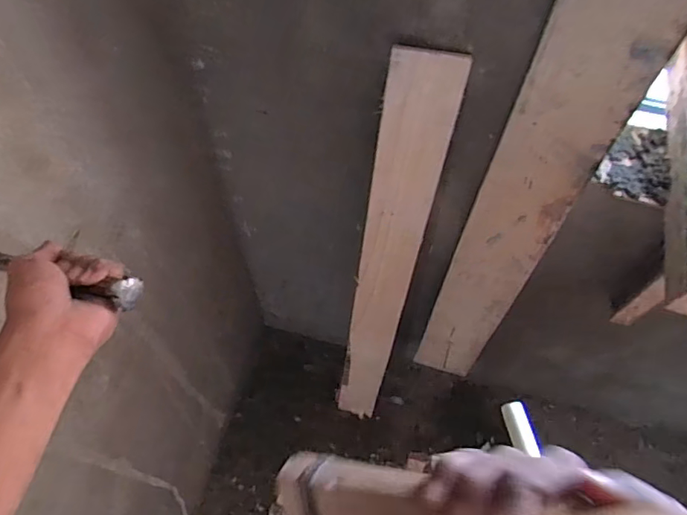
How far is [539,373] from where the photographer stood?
4.650 feet

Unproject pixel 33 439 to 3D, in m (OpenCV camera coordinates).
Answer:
(-0.195, 0.115, 0.324)

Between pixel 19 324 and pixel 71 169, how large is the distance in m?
0.276

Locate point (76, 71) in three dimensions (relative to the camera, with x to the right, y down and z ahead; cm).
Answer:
(-28.4, -19.8, 54.5)

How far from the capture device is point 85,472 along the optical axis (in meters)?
0.735

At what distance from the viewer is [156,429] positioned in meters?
0.968

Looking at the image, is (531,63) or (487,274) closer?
(531,63)

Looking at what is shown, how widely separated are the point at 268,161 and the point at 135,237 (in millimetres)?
476

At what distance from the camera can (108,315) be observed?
0.381 metres

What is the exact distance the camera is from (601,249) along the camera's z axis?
46.51 inches

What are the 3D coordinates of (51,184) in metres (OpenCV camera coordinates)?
(-0.306, -0.076, 0.539)

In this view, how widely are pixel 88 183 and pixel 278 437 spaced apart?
1.127m

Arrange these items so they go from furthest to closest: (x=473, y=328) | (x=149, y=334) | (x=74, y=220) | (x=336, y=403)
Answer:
(x=336, y=403) > (x=473, y=328) > (x=149, y=334) > (x=74, y=220)

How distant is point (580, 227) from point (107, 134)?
108.9 cm

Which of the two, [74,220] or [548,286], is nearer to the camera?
[74,220]

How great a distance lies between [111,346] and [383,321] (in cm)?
55.5

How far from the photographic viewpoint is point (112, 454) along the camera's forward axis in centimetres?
80.6

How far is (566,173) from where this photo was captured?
716 mm

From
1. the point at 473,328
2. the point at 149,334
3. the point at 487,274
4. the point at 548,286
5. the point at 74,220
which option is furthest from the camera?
the point at 548,286

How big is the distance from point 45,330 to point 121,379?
462 millimetres

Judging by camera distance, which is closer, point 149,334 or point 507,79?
point 507,79

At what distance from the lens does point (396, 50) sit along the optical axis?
2.038 ft

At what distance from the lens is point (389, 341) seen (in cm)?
114.4
